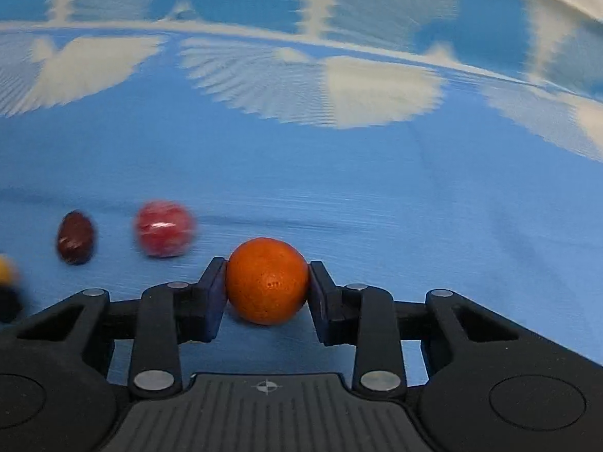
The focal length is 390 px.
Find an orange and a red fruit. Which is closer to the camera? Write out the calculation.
Orange: pixel (267, 274), depth ≈ 13.0 cm
Red fruit: pixel (164, 225), depth ≈ 18.8 cm
Depths: 13.0 < 18.8
Closer to the camera: orange
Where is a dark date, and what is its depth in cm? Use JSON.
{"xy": [75, 234], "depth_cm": 18.7}
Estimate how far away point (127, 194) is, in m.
0.23
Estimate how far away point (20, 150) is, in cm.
26.3
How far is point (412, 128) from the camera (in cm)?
30.1
